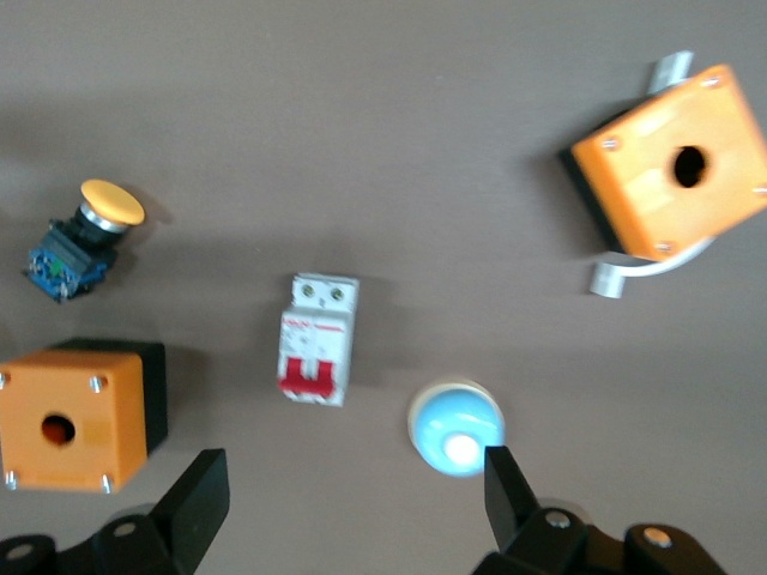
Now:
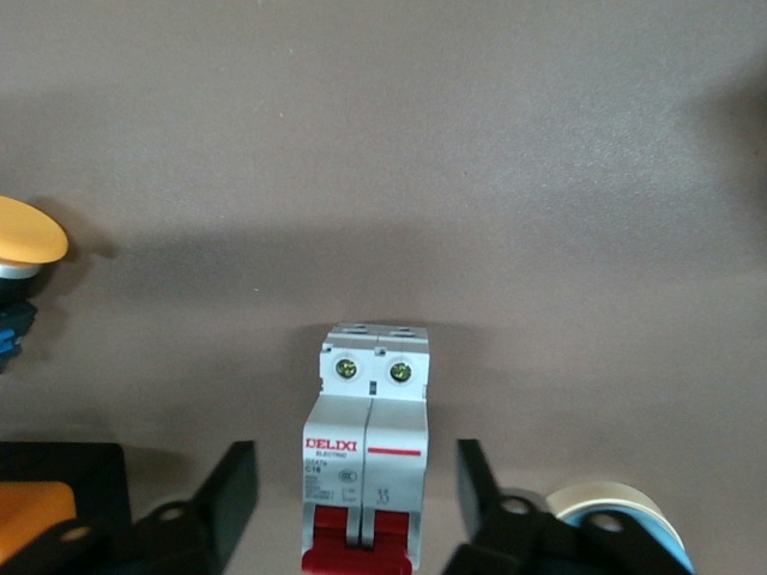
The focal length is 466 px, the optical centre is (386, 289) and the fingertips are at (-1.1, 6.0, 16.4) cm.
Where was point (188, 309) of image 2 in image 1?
[214, 260]
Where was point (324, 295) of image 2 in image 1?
[298, 255]
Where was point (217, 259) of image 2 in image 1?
[235, 230]
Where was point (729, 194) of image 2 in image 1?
[533, 212]
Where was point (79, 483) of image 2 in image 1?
[145, 356]
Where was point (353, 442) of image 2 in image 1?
[308, 322]
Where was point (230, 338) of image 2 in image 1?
[240, 278]
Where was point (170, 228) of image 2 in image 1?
[207, 208]
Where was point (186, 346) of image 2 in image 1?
[211, 282]
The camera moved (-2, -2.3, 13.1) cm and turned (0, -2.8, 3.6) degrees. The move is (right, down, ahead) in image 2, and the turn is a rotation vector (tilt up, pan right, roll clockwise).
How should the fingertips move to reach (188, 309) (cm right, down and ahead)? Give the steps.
Match in image 1: (214, 260)
Lens distortion: small
Without the rotation = (214, 260) rotated by (0, 2.8, -3.6) degrees = (238, 270)
Shift in x = 238 - 188 = 50 px
Pixels from centre = 238 - 386 = -148 px
Depth = (focal length * move right - pixels from centre * move ahead) / shift = (466 * (-2) - (-148) * 13.1) / 50 = (-932 - (-1938.8)) / 50 = 1006.8 / 50 = 20.1 cm
Right of the camera = (x - centre x) * depth / focal length = (188 - 386) * 20.1 / 466 = -8.5 cm
Down from the camera = (y - centre y) * depth / focal length = (309 - 289) * 20.1 / 466 = 0.9 cm
Offset = (right, down, depth) - fingertips = (-8.5, 0.9, 20.1) - (-1.1, 6.0, 16.4) = (-7.4, -5.1, 3.7) cm
If I closed now, would that point be between the fingertips? no
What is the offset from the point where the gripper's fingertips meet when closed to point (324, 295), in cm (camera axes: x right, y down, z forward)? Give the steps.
Match in image 1: (298, 255)
Lens distortion: small
Without the rotation = (298, 255) rotated by (0, 2.8, -3.6) degrees = (319, 260)
Shift in y = 260 - 295 = -35 px
Pixels from centre = 260 - 289 = -29 px
Depth = (focal length * move down - pixels from centre * move ahead) / shift = (466 * (-2.3) - (-29) * 13.1) / (-35) = (-1071.8 - (-379.9)) / (-35) = -691.9 / (-35) = 19.8 cm
Right of the camera = (x - centre x) * depth / focal length = (324 - 386) * 19.8 / 466 = -2.6 cm
Down from the camera = (y - centre y) * depth / focal length = (295 - 289) * 19.8 / 466 = 0.3 cm
Offset = (right, down, depth) - fingertips = (-2.6, 0.3, 19.8) - (-1.1, 6.0, 16.4) = (-1.5, -5.7, 3.4) cm
If I closed now, would that point be between the fingertips? no
